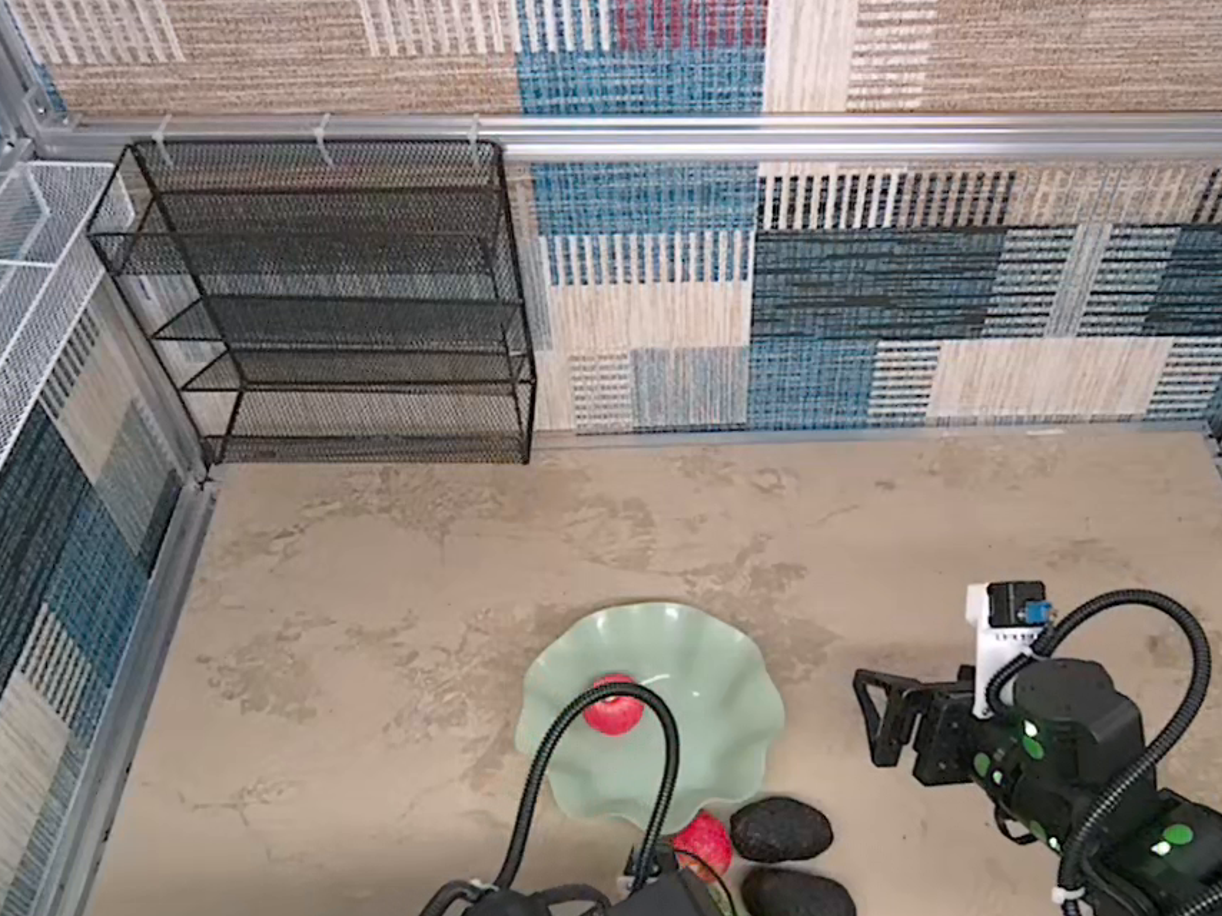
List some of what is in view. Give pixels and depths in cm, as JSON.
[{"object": "black wire mesh shelf rack", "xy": [326, 299], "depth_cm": 112.7}]
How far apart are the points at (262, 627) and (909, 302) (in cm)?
74.6
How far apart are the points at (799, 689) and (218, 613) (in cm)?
58.9
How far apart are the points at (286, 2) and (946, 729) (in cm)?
76.6
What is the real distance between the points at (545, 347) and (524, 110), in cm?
27.0
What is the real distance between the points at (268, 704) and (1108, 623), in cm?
74.5
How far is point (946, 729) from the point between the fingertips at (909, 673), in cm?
10.7
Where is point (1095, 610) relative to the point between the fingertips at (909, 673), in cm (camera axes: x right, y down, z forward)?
9.0, -5.7, -13.6
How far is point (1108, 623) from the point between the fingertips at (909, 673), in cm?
17.4
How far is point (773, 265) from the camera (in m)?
1.11
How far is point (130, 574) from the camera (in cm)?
114.0
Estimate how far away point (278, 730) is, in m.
1.02
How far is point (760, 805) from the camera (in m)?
0.91
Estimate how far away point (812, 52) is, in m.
0.93
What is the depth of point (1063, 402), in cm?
125.0
